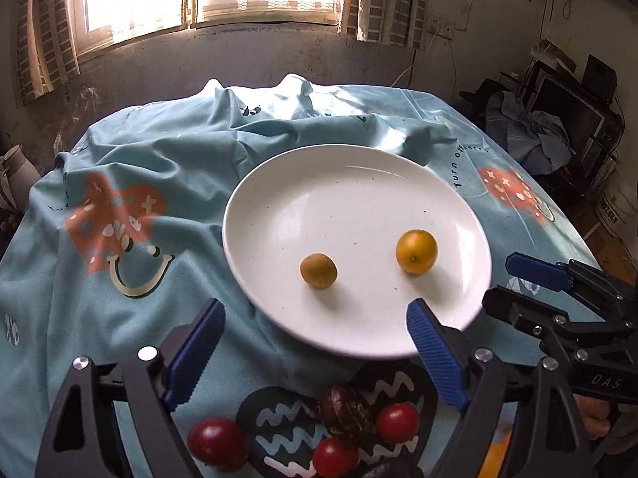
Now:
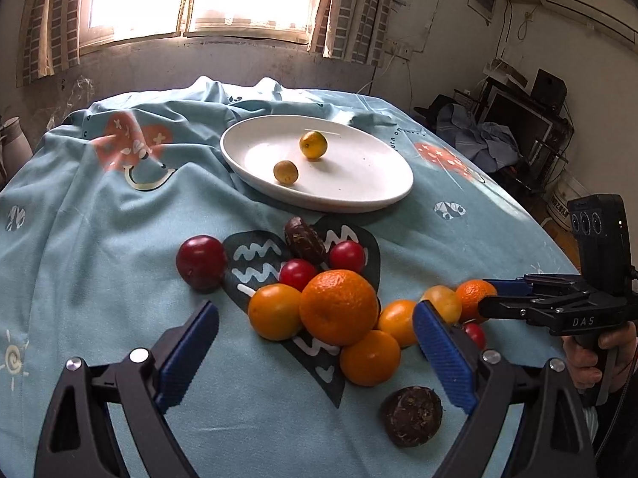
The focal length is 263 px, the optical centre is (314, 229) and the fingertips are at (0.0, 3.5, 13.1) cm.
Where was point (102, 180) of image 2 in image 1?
[84, 287]
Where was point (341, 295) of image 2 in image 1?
out of view
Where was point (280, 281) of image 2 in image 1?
[315, 465]
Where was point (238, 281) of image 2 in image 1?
[265, 453]
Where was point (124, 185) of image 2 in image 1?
[110, 295]
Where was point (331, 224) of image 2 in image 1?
[381, 372]
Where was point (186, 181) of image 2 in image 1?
[184, 290]
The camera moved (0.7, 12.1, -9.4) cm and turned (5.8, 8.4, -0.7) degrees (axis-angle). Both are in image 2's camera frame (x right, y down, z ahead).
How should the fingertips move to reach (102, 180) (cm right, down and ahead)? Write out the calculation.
Same point in image 1: (84, 287)
Lens distortion: too large to triangulate
Estimated depth: about 20.9 cm
Right of the camera: about -22.9 cm
Down from the camera: about -5.3 cm
Offset = (right, down, depth) - fingertips = (-22.9, -5.3, 20.9) - (0.0, 3.5, 13.1) = (-22.9, -8.8, 7.8) cm
Between the fingers? no
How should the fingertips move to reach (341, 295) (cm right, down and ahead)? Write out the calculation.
Same point in image 1: out of view, so can't triangulate
Estimated depth: about 13.7 cm
Right of the camera = (x - centre x) * depth / focal length = (341 - 314) * 13.7 / 263 = 1.4 cm
Down from the camera = (y - centre y) * depth / focal length = (295 - 229) * 13.7 / 263 = 3.4 cm
Offset = (right, down, depth) - fingertips = (1.4, 3.4, 13.7) - (0.0, 3.5, 13.1) = (1.4, -0.1, 0.6) cm
Between the fingers? maybe
